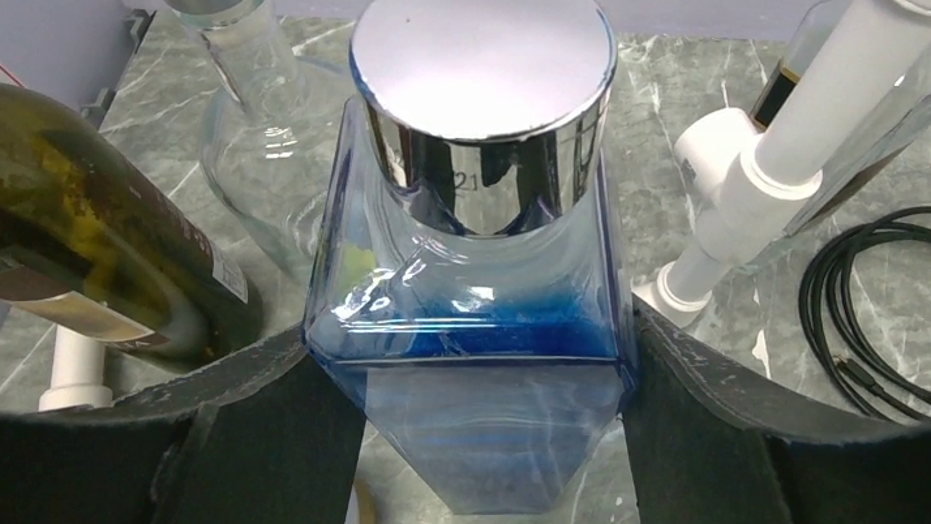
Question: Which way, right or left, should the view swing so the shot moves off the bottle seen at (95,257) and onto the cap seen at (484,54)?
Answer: right

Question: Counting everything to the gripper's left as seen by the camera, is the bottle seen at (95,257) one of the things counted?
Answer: yes

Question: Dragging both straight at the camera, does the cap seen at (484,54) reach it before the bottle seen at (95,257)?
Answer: yes

